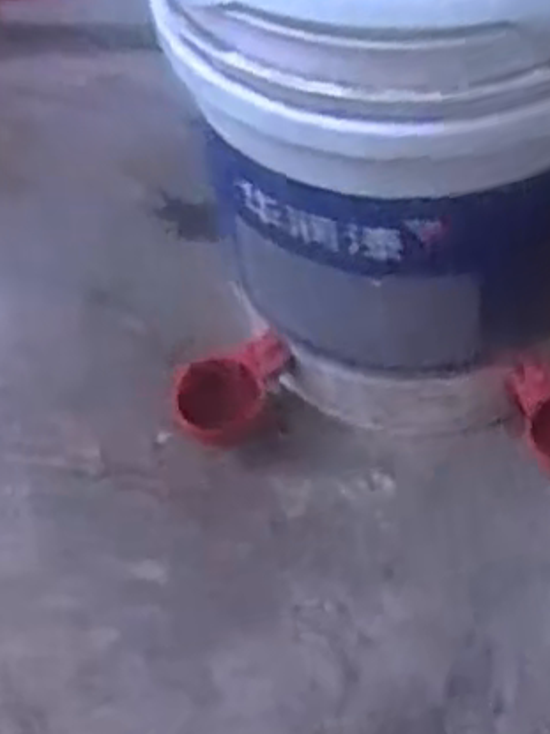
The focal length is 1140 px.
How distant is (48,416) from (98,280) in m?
0.149

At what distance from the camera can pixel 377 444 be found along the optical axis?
0.817 metres

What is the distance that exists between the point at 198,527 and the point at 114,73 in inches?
20.17

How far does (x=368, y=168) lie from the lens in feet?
1.918

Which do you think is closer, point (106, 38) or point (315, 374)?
point (315, 374)

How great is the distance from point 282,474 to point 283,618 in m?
0.112

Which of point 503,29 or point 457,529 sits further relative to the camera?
point 457,529

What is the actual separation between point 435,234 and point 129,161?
1.616 feet

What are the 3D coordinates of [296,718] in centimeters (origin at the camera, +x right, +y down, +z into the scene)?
(1.3, 21.8, 70.1)

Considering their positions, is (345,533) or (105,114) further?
(105,114)

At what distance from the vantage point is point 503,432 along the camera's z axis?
2.627ft

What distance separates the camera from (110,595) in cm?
76.1

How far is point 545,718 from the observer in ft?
2.268

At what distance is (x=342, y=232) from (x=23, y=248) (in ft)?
1.427

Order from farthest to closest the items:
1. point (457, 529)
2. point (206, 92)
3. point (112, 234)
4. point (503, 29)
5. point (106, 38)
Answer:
point (106, 38)
point (112, 234)
point (457, 529)
point (206, 92)
point (503, 29)

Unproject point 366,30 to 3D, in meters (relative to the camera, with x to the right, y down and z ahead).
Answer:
(0.042, -0.151, 0.510)

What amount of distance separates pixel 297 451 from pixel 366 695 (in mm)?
185

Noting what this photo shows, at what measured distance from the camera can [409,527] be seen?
0.786m

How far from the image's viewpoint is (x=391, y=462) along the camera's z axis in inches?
32.06

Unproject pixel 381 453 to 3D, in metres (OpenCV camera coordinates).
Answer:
(0.077, 0.063, 0.817)

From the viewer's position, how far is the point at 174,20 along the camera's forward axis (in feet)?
1.934

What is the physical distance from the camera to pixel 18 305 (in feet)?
3.079

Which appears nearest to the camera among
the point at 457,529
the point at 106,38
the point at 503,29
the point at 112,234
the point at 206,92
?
the point at 503,29
